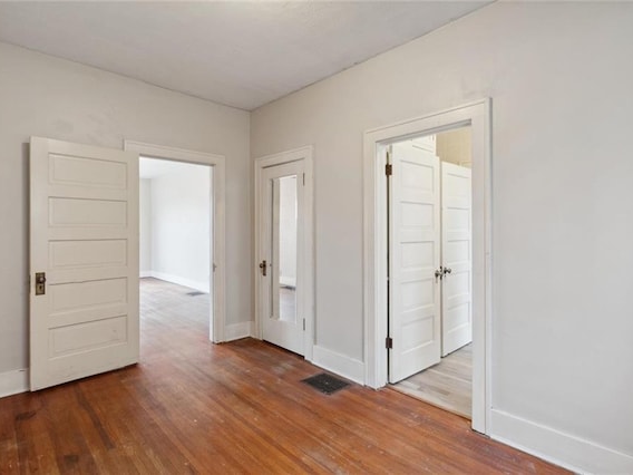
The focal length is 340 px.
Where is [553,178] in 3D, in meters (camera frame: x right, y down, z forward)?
(1.41, -0.35, 2.05)

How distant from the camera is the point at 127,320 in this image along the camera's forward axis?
11.2ft

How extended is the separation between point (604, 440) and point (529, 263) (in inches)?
40.1

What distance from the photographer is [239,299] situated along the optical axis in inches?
171

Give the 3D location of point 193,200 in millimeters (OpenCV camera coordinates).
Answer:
(-3046, -923, 8473)

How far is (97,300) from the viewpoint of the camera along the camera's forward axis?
3219 mm

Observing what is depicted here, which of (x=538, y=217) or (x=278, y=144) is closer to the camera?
(x=538, y=217)

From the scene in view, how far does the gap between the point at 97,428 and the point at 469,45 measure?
370 centimetres

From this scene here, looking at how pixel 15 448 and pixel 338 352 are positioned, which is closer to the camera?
pixel 15 448

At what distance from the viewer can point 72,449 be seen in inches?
83.5

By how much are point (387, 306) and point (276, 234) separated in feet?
5.49

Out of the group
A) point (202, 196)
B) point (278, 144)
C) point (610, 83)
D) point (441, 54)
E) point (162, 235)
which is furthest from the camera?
point (162, 235)

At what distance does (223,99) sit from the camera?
402 cm

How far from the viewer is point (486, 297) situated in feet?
7.57

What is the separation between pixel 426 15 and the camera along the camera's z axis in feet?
7.98

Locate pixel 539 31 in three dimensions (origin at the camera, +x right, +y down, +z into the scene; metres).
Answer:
(1.36, -1.25, 2.09)

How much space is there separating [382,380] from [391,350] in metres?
0.27

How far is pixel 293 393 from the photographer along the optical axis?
2913 millimetres

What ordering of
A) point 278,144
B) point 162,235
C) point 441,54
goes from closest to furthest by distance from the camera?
point 441,54 < point 278,144 < point 162,235

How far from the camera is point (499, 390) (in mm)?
2277

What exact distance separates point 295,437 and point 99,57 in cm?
352

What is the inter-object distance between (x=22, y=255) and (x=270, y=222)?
2.34 m

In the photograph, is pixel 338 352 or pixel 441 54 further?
pixel 338 352
